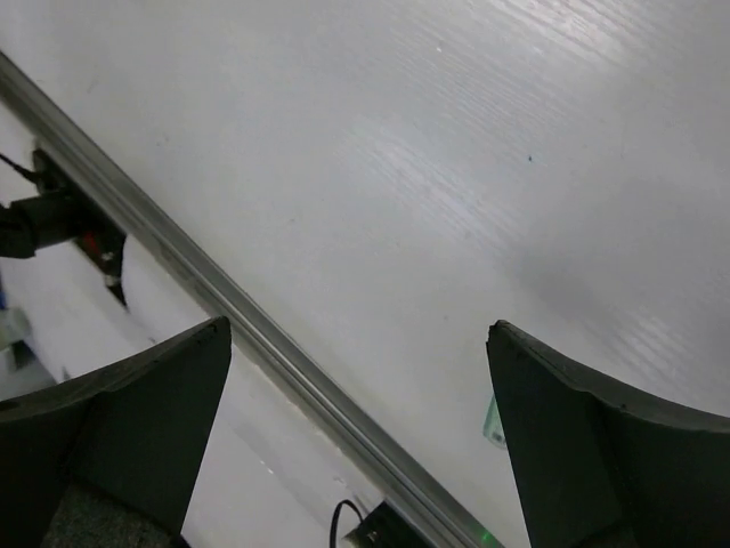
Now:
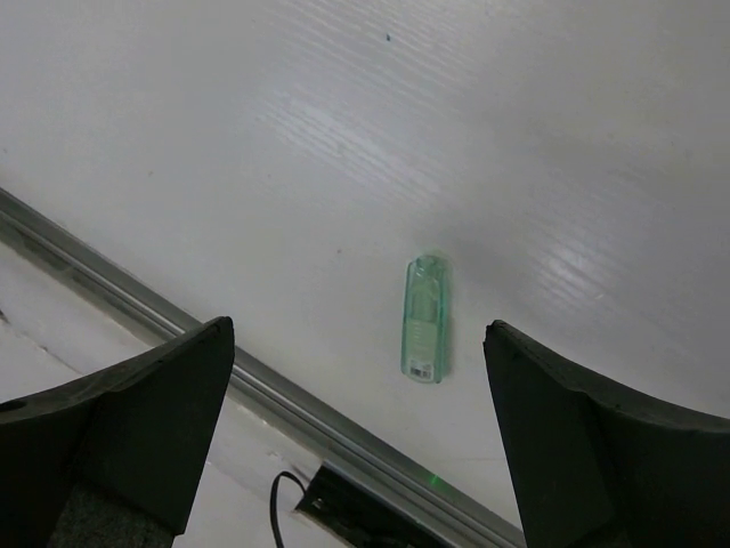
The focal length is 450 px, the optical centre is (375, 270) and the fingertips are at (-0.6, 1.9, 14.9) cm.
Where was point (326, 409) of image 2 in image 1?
[400, 452]
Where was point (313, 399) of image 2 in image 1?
[389, 440]
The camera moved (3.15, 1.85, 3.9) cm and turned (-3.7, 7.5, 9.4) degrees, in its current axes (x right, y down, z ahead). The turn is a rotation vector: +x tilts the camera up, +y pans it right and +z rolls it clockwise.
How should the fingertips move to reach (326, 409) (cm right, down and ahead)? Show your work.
Same point in image 1: (400, 452)
Lens distortion: small
Without the rotation = (400, 452) rotated by (3.7, -7.5, -9.4) degrees = (368, 417)
Parallax in x = 368 - 326 = 42 px
Pixels from centre = 368 - 375 = -7 px
Depth = (focal length * move right - pixels from centre * move ahead) / parallax = (450 * 3.15 - (-7) * 3.9) / 42 = (1417.5 - (-27.3)) / 42 = 1444.8 / 42 = 34.4 cm
Right of the camera = (x - centre x) * depth / focal length = (326 - 375) * 34.4 / 450 = -3.7 cm
Down from the camera = (y - centre y) * depth / focal length = (409 - 270) * 34.4 / 450 = 10.6 cm
From the fingertips = (right, down, depth) - fingertips = (-3.7, 10.6, 34.4) - (-0.6, 1.9, 14.9) = (-3.1, 8.7, 19.5) cm
Between the fingers? no
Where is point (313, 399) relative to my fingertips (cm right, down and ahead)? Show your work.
Same point in image 1: (389, 440)
Lens distortion: small
Without the rotation = (389, 440) rotated by (3.7, -7.5, -9.4) degrees = (355, 408)
Parallax in x = 355 - 313 = 42 px
Pixels from centre = 355 - 375 = -20 px
Depth = (focal length * move right - pixels from centre * move ahead) / parallax = (450 * 3.15 - (-20) * 3.9) / 42 = (1417.5 - (-78)) / 42 = 1495.5 / 42 = 35.6 cm
Right of the camera = (x - centre x) * depth / focal length = (313 - 375) * 35.6 / 450 = -4.9 cm
Down from the camera = (y - centre y) * depth / focal length = (399 - 270) * 35.6 / 450 = 10.2 cm
From the fingertips = (right, down, depth) - fingertips = (-4.9, 10.2, 35.6) - (-0.6, 1.9, 14.9) = (-4.3, 8.3, 20.7) cm
Between the fingers? no
